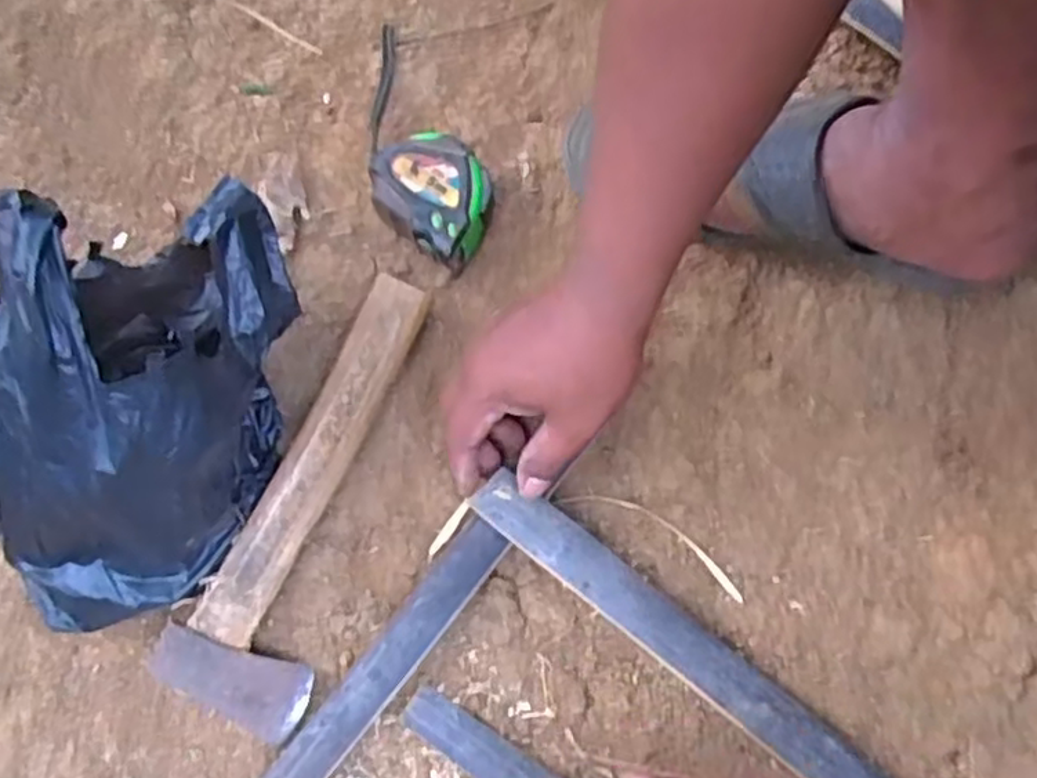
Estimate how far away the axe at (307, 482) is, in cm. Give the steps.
Endpoints: (429, 295), (188, 699)
Physical span ≈ 27.8 cm
Span in the image = √((429 − 188)² + (699 − 295)²) = 470 px
Focal length ≈ 880 px
Depth = focal length × physical span / span in the image = 880 × 27.8 / 470 = 52.1 cm
